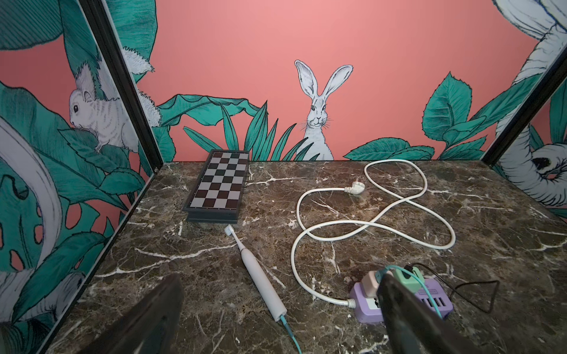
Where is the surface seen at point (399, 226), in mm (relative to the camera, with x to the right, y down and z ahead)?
(299, 126, 490)

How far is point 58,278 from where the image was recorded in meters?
0.363

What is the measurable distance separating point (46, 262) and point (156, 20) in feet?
1.659

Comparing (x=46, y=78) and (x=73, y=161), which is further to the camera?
(x=73, y=161)

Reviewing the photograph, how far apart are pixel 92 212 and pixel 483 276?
32.67 inches

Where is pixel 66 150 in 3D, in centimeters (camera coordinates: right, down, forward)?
(-40.4, -3.9, 37.9)

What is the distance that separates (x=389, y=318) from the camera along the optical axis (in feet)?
0.283

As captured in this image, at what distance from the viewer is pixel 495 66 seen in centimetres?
58.0

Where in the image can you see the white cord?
(376,221)

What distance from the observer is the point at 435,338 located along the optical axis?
0.202ft

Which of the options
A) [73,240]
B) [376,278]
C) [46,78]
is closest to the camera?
[376,278]

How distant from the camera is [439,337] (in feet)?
0.199

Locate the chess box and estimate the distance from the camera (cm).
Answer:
(219, 183), 52.9 cm

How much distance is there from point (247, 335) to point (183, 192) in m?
0.372

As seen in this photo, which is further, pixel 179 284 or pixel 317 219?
pixel 317 219

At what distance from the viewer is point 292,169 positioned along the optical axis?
64.7cm

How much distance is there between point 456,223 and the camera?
0.502 m

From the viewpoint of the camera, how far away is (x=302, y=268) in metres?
0.403

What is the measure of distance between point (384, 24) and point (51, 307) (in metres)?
0.901
